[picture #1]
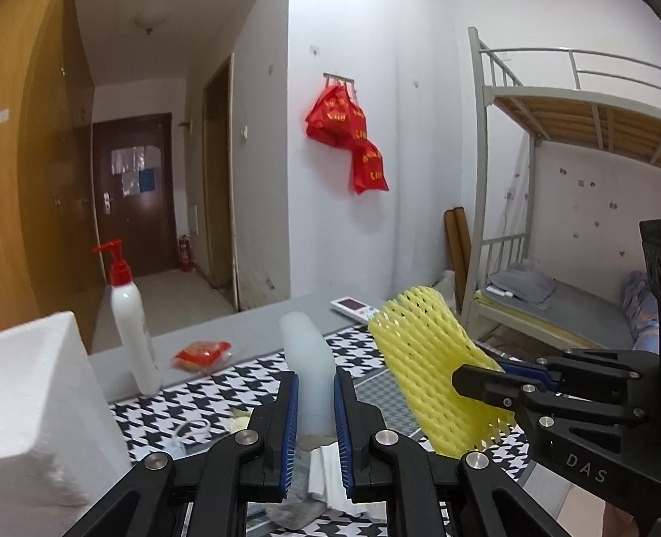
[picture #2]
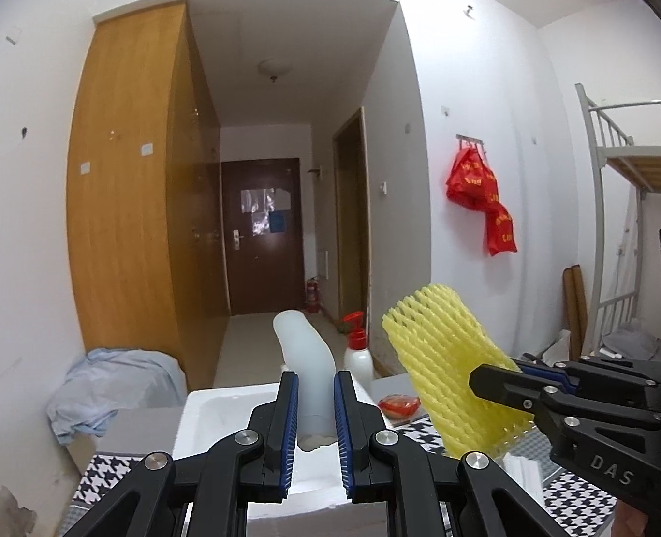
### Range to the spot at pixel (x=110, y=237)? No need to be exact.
1.1m

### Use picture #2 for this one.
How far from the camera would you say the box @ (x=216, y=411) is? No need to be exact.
0.3m

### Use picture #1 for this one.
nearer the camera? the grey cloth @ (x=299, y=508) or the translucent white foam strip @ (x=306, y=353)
the translucent white foam strip

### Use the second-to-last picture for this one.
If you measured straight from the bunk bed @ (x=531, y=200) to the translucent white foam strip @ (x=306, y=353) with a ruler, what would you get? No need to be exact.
2.3m

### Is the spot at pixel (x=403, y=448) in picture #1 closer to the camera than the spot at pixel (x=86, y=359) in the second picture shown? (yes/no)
yes

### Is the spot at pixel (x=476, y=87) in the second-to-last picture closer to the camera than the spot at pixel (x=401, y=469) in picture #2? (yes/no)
no

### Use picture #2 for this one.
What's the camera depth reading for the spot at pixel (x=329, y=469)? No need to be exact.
0.3m

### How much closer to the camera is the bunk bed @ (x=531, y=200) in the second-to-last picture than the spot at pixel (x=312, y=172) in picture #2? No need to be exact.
1.8m

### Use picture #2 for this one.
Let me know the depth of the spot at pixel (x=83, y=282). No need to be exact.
1.1m

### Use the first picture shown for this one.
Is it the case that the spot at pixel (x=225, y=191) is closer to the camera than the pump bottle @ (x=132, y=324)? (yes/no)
no

